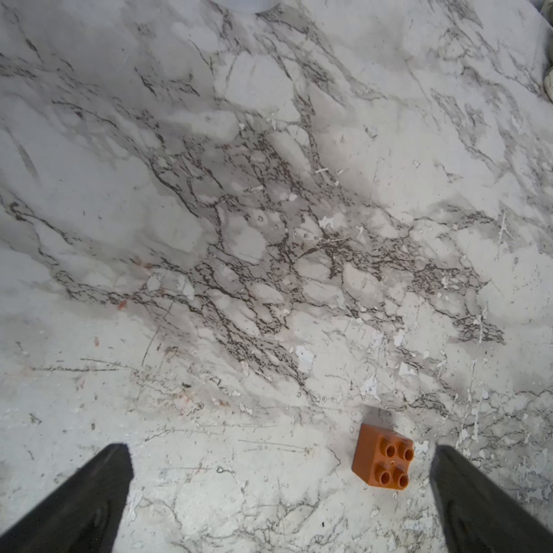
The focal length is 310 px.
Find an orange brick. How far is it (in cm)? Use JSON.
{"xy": [384, 450], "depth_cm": 20.1}
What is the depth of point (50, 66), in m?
0.159
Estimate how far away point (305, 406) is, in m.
0.207
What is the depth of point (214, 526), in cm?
18.2
